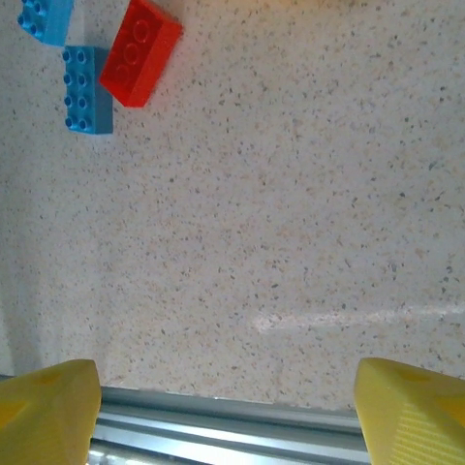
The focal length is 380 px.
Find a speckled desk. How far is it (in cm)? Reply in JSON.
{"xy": [345, 194], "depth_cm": 22.7}
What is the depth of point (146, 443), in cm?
39.6
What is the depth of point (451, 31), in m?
0.182
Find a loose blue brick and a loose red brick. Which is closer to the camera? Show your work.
Loose blue brick: at (89, 89), depth ≈ 28.4 cm
Loose red brick: at (139, 51), depth ≈ 24.9 cm
Depths: 24.9 < 28.4
Closer to the camera: loose red brick
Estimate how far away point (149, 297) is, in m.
0.336
